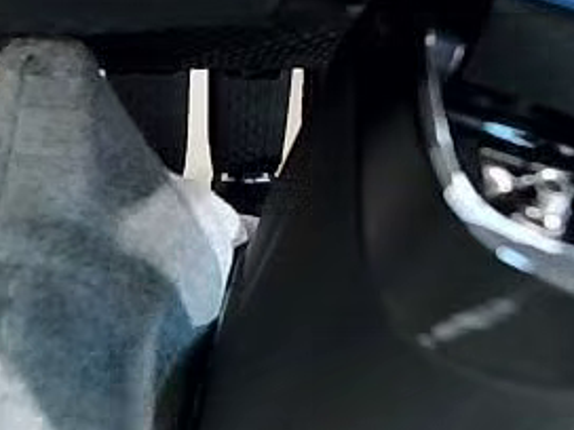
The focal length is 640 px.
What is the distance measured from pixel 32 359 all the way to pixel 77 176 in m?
0.020

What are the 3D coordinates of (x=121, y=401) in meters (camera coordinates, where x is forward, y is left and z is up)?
(0.070, 0.018, -0.020)

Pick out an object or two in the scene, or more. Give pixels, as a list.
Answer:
- grey cloth (11, 344)

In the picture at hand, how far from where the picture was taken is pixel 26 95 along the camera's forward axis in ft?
0.229

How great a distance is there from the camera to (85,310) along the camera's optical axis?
0.227 feet

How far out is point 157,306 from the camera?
0.072 metres

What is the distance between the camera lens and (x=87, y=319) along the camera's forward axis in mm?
69

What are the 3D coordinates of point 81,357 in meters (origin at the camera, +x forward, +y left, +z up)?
(0.069, 0.022, -0.015)

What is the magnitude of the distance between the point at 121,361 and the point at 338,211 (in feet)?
0.102

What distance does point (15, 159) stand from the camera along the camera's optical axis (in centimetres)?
6.9

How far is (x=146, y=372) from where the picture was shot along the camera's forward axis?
71 mm

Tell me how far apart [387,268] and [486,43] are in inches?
0.77

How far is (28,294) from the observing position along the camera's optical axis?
68 millimetres

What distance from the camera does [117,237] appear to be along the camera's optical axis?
0.232 feet

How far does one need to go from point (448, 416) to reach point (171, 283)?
0.032 meters
